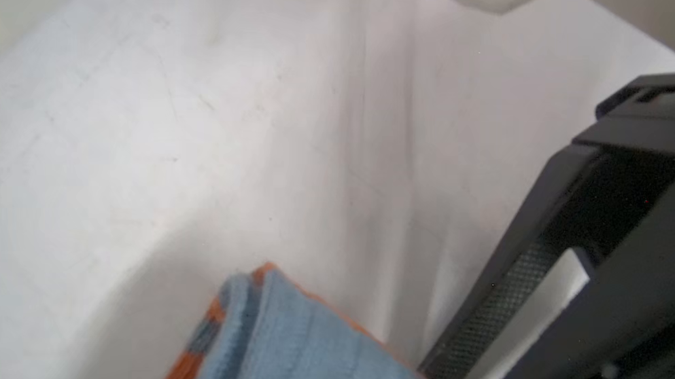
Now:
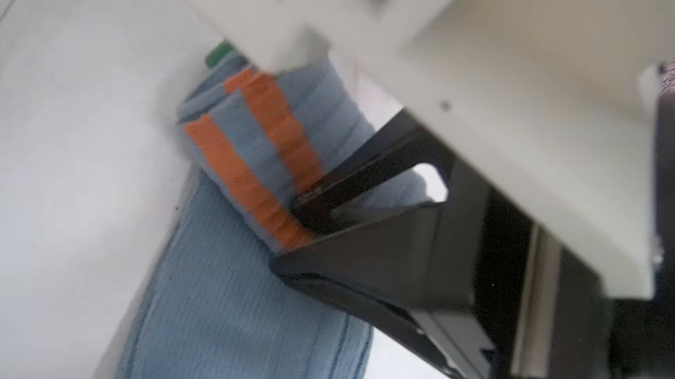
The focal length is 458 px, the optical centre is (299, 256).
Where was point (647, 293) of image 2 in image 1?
moved
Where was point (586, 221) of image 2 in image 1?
moved
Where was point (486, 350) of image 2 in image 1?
moved
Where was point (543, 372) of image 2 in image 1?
moved
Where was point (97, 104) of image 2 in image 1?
out of view
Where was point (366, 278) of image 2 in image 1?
moved
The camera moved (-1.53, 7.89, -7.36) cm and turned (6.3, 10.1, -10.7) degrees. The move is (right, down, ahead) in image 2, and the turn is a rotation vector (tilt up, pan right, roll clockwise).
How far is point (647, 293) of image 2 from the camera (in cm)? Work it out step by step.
In image 1: it moved, so can't triangulate
Depth: about 7.2 cm
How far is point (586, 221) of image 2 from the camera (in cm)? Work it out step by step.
In image 1: it moved, so can't triangulate
Depth: about 6.7 cm
